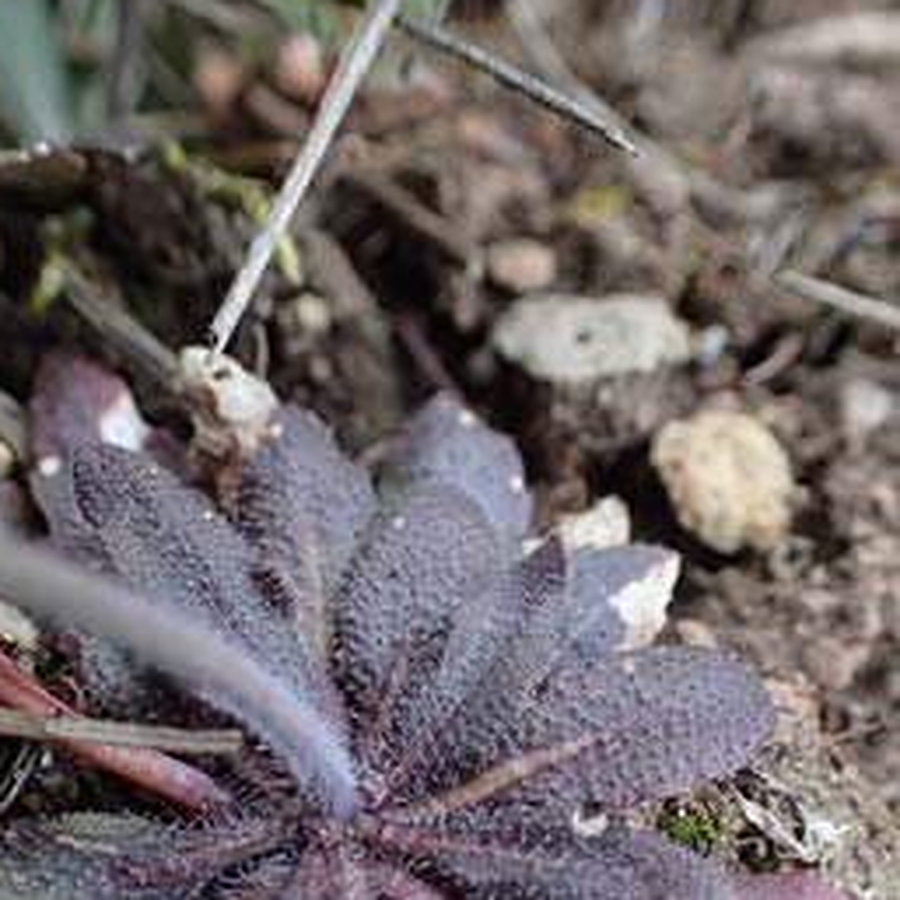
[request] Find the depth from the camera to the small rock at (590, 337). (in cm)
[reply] Approximately 14.3 cm.
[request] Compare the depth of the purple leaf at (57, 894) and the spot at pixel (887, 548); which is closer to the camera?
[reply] The purple leaf at (57, 894).
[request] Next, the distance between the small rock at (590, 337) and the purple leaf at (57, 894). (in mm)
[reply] Approximately 54 mm.
